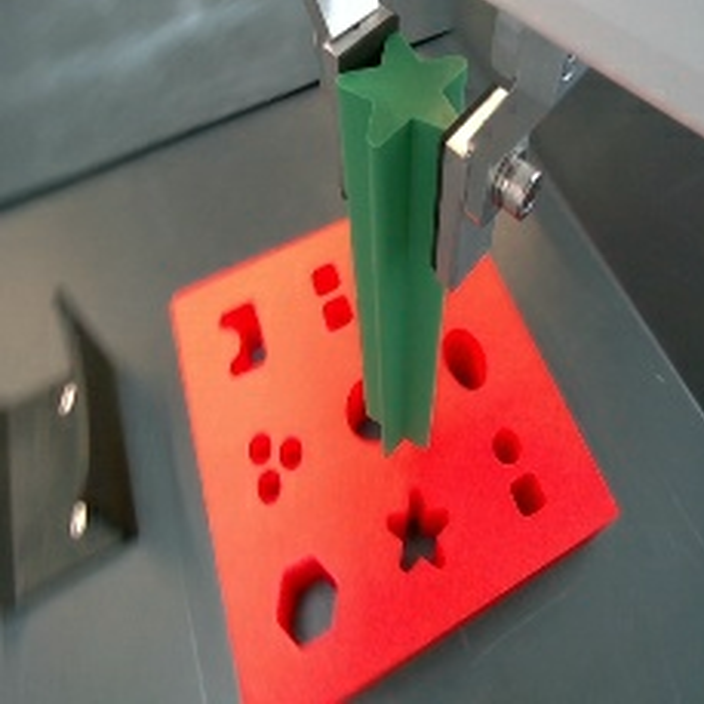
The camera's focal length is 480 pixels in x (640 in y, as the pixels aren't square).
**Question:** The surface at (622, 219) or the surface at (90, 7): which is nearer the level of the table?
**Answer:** the surface at (622, 219)

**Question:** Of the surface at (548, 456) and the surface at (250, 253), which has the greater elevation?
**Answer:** the surface at (548, 456)

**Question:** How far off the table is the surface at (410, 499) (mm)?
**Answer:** 43 millimetres

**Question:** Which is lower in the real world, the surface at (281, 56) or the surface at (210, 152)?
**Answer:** the surface at (210, 152)

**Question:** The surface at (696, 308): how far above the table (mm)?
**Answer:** 42 millimetres

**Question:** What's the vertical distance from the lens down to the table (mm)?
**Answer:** 342 millimetres

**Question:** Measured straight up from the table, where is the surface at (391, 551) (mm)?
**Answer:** 49 millimetres

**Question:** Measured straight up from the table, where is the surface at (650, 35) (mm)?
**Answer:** 303 millimetres

